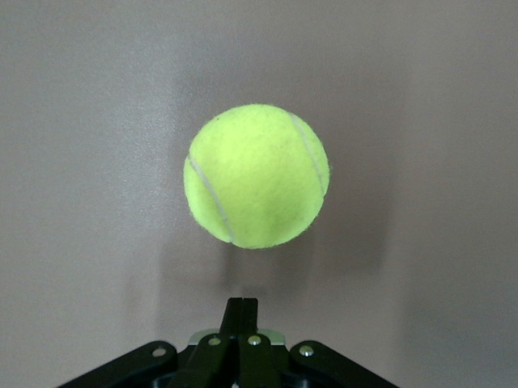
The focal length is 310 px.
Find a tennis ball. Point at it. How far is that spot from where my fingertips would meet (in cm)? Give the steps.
Where the fingertips would meet: pixel (241, 315), depth ≈ 16.4 cm
Tennis ball: pixel (256, 167), depth ≈ 11.9 cm
Forward = object depth - fingertip depth = 11.9 - 16.4 = -4.5 cm
Right of the fingertips ≈ 0.8 cm
Down from the fingertips ≈ -7.4 cm
Straight-line distance = sqrt(forward^2 + right^2 + down^2) = sqrt((-4.5)^2 + 0.8^2 + (-7.4)^2) = 8.7 cm
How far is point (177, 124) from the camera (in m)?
0.162
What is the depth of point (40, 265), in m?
0.163
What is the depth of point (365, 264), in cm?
18.2
